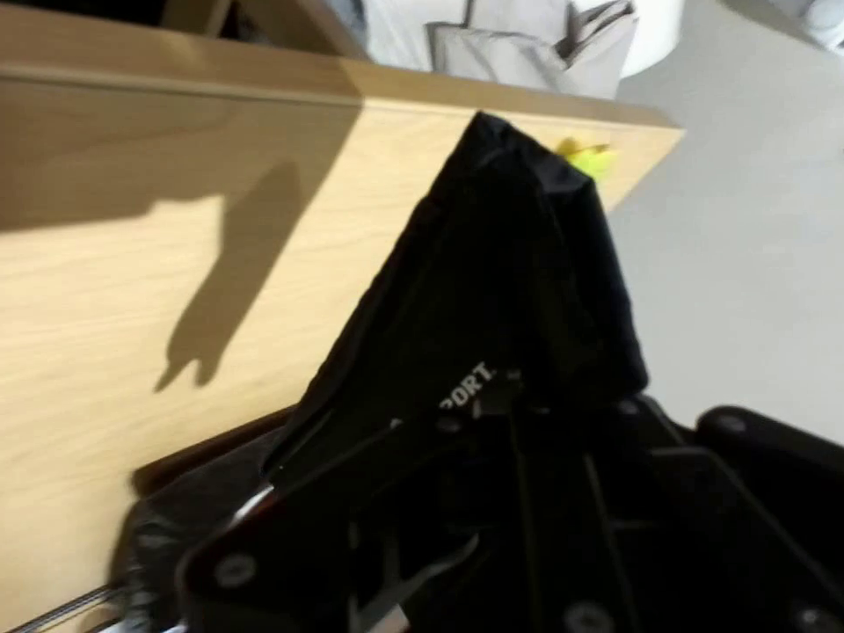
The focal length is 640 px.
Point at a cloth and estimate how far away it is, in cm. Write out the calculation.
Position in the image: (530, 42)
Edges: (432, 49), (629, 49)
Size in pixels = 629 - 432 = 197 px
True size ≈ 30.8 cm
Depth = focal length · true size / size in pixels = 640 · 30.8 / 197 = 100.1 cm
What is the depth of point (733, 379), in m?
1.497
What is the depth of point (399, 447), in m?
0.114
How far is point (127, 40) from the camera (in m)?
0.172
